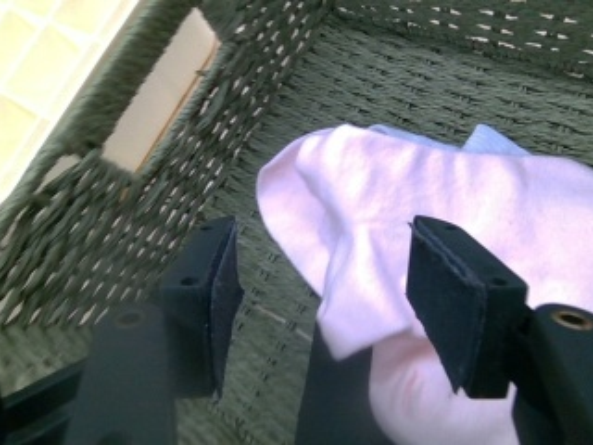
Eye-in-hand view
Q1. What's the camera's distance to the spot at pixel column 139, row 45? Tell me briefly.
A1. Estimated at 6.4 inches.

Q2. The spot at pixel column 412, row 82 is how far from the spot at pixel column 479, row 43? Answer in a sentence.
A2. It's about 1.6 inches.

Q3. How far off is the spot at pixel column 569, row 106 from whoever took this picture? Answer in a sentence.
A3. Its depth is about 8.2 inches.

